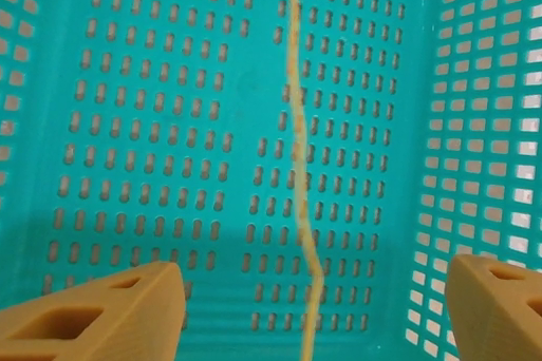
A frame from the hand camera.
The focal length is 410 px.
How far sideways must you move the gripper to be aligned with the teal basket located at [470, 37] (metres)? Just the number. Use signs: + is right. +0.085
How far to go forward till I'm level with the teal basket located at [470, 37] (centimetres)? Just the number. 14.9
